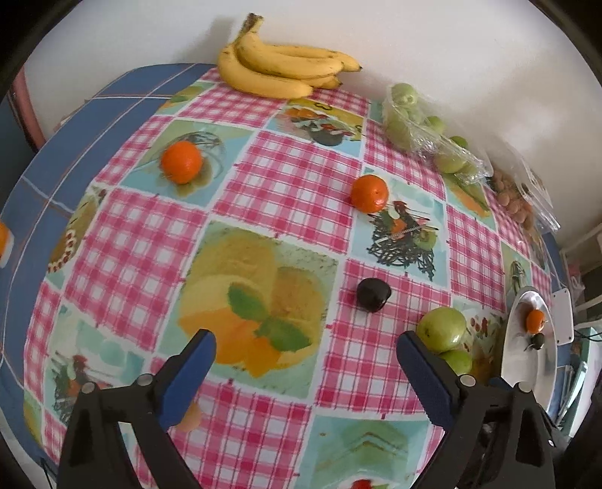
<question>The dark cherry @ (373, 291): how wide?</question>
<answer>2.6 cm</answer>
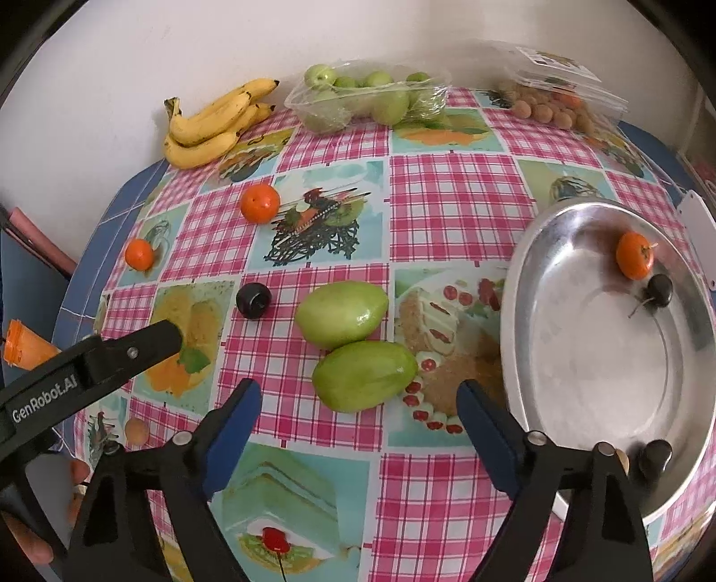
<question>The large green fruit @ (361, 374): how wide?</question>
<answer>3.4 cm</answer>
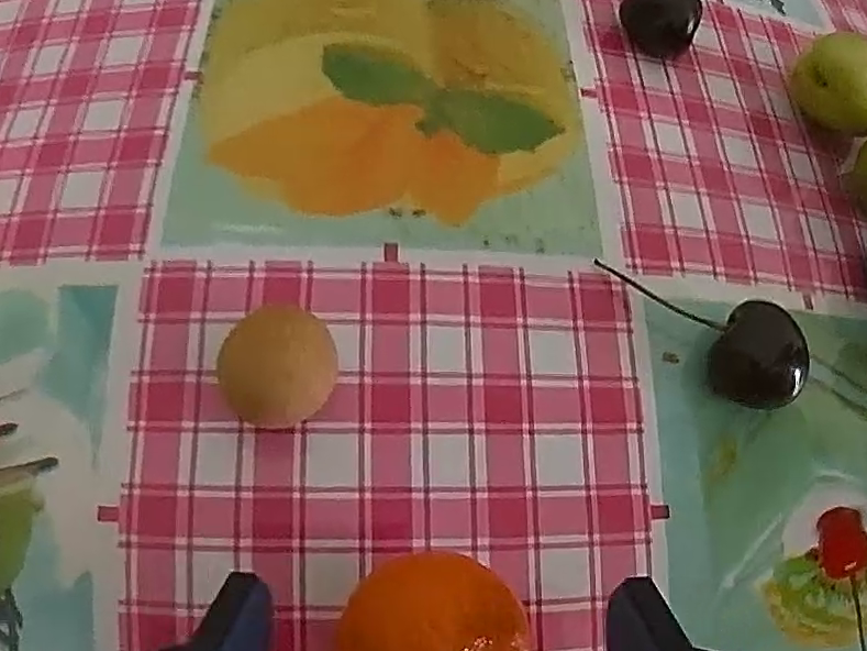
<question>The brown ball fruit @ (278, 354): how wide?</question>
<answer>2.5 cm</answer>
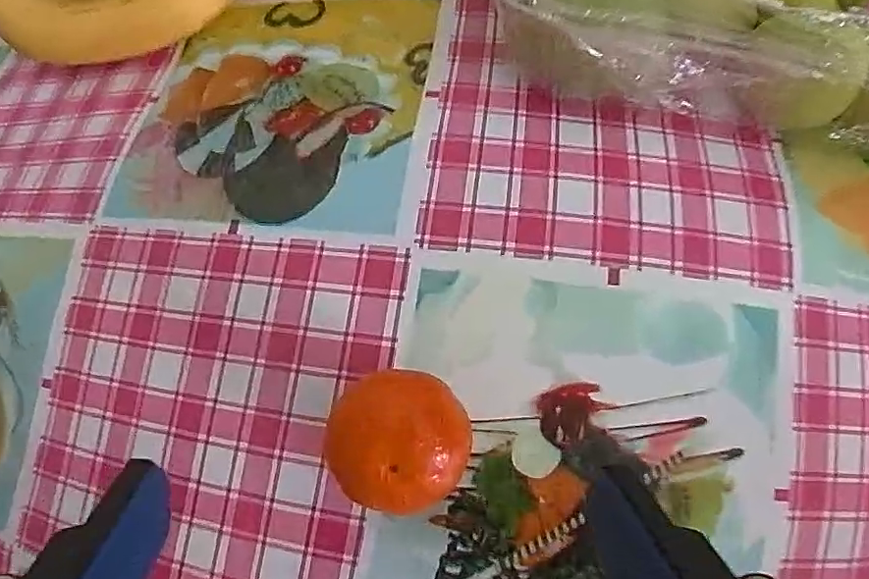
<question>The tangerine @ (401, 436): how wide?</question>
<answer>3.6 cm</answer>
